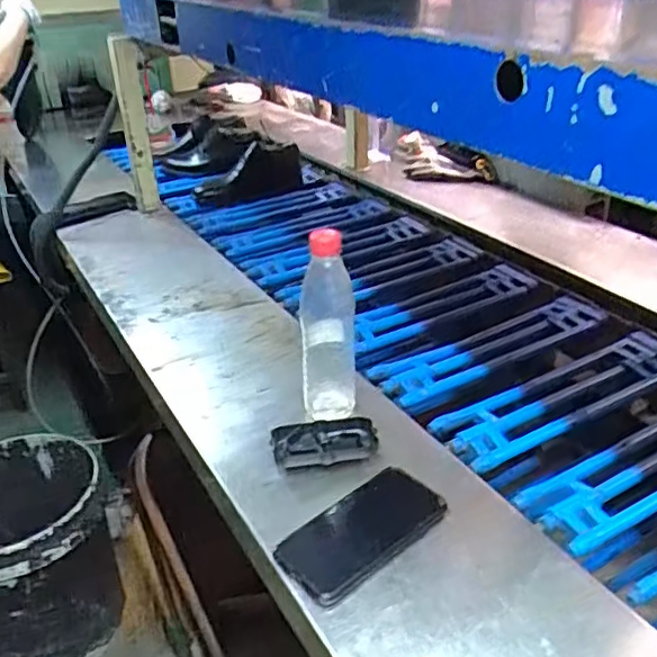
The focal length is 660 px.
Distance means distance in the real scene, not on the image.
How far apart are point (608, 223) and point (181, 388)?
100.4 centimetres

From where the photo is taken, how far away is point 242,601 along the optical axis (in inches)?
53.60

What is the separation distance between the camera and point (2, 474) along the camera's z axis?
1.355 meters

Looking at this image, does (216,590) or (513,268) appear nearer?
(513,268)

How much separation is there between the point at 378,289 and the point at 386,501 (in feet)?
1.908

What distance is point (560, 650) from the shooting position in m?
0.519

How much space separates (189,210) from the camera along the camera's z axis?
1.593m

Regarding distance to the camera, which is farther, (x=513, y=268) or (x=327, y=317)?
(x=513, y=268)

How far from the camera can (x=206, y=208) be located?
163.0 cm

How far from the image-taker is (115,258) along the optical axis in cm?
120.8

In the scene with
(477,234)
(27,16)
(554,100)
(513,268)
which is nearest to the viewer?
(554,100)

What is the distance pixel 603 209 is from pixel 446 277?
18.13 inches

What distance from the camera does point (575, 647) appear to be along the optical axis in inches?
20.52

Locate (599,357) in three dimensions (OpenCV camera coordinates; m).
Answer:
(0.394, 0.042, 0.960)

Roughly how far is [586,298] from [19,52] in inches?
67.83

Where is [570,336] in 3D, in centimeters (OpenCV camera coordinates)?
(37.4, 1.3, 101.4)

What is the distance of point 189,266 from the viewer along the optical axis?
116.9 centimetres

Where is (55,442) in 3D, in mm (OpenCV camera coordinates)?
(-563, 236, 1358)

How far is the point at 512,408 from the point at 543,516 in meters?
0.198

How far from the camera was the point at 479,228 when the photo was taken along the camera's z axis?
4.378 feet

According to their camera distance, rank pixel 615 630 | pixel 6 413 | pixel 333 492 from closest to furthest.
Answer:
pixel 615 630 < pixel 333 492 < pixel 6 413

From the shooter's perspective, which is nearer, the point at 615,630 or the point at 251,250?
the point at 615,630

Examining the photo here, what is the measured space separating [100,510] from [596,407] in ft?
2.790
